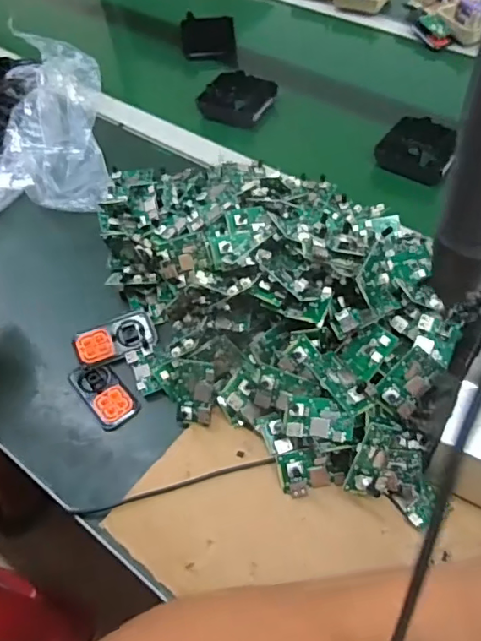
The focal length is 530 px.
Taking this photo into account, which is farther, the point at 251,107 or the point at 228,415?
the point at 251,107

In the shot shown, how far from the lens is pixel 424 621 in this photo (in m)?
0.270

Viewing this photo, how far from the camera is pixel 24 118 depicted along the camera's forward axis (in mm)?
722

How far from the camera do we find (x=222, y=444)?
452mm

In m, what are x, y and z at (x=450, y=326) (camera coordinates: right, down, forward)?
(0.171, 0.005, 0.424)

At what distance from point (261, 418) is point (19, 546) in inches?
37.77

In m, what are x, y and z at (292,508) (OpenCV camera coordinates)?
(0.041, 0.146, 0.415)

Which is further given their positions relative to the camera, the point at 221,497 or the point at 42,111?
the point at 42,111

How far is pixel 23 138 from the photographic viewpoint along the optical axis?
2.314 ft

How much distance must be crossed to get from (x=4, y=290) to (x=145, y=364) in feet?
0.655

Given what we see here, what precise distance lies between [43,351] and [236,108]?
1.422 ft

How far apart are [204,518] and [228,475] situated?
0.038 meters

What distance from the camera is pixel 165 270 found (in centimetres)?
51.4

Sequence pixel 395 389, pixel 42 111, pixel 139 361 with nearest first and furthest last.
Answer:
pixel 395 389
pixel 139 361
pixel 42 111

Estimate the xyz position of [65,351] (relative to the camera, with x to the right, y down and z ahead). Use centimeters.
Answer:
(-17.5, 3.1, 54.4)

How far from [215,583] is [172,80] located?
128.6 cm

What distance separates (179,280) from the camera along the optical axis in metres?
0.506

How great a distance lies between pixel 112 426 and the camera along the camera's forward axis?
482 mm

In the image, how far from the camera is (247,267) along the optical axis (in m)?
0.488

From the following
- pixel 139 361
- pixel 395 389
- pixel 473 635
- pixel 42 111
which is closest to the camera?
pixel 473 635

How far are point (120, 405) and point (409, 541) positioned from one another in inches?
10.39

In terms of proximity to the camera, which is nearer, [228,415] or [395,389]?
[395,389]

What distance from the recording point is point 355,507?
1.345 ft
